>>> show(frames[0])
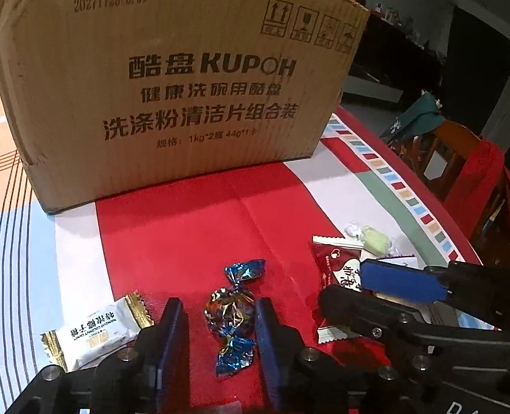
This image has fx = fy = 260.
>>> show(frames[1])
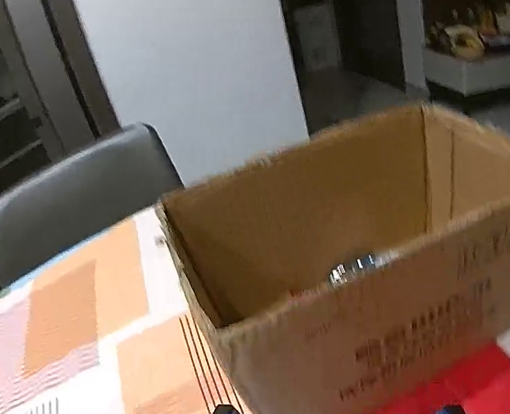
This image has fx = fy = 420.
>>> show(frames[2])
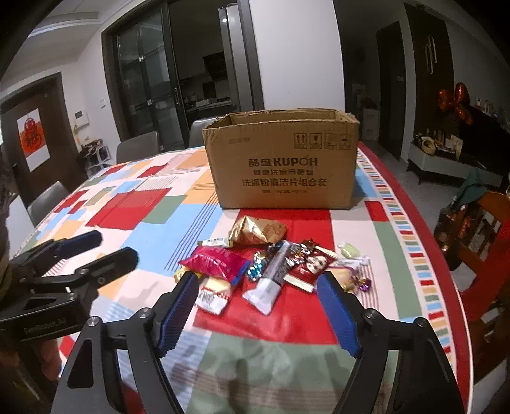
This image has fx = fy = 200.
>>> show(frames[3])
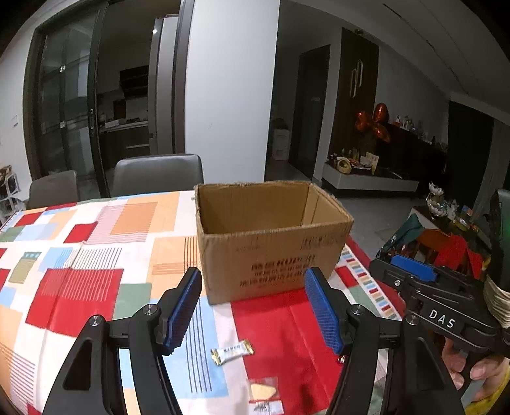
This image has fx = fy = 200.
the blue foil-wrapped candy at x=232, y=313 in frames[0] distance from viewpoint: 118 mm
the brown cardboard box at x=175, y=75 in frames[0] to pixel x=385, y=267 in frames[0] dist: 157 mm
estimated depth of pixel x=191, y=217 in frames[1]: 311 mm
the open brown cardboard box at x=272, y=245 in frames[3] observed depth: 260 mm
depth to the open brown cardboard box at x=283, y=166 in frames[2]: 283 mm
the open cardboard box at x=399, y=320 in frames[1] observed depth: 218 mm
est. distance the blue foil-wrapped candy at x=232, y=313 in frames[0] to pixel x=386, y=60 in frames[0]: 3534 mm
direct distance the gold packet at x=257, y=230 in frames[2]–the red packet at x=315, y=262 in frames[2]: 82 mm
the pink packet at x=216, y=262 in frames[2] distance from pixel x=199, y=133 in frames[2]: 773 mm
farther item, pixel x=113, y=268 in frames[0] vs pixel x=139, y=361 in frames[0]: Pixel x=113, y=268 in frames[0]
